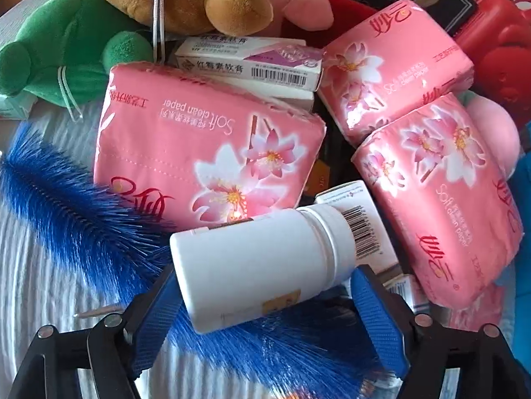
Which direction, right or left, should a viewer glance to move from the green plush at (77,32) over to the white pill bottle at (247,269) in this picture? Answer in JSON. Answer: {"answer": "right"}
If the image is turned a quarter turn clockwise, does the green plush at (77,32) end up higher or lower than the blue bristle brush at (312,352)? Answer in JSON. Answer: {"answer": "higher"}
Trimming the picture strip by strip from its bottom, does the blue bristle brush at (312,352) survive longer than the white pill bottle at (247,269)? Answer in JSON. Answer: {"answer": "no"}
